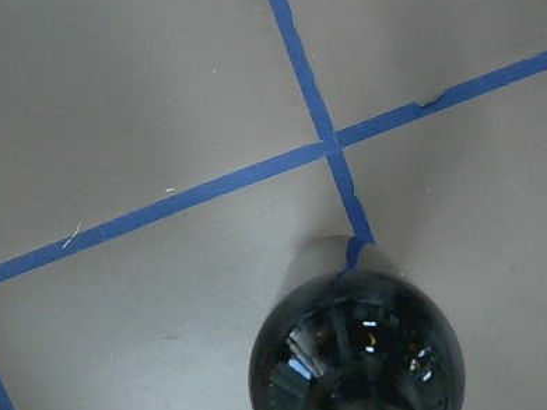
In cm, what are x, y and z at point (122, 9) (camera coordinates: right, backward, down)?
(-8.3, -37.6, -10.8)

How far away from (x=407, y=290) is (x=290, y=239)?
0.540 feet

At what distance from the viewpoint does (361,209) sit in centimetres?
37.6

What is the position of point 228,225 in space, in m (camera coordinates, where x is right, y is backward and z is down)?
(-0.026, -0.382, 0.012)

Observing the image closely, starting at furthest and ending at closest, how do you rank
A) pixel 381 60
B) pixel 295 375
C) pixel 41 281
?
1. pixel 41 281
2. pixel 381 60
3. pixel 295 375

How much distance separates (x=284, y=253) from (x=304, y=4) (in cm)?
14.1

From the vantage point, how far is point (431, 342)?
20.8cm

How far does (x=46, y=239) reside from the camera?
1.283ft

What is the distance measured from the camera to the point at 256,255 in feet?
1.255

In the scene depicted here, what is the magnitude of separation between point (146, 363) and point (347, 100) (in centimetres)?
19.7

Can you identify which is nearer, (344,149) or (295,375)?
(295,375)

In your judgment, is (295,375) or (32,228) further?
(32,228)

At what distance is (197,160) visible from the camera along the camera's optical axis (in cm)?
38.0

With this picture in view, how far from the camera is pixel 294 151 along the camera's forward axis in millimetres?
376

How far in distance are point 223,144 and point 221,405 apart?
15.7 centimetres

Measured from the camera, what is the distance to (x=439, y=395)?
203 millimetres

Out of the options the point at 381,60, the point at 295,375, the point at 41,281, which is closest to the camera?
the point at 295,375

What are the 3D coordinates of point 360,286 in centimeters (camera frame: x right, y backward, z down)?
(3.0, -21.8, 2.8)

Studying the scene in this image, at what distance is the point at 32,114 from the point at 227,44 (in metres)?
0.118

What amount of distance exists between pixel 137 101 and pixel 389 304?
0.223m

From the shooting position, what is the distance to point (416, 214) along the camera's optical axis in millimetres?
374

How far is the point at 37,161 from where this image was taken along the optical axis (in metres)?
0.387
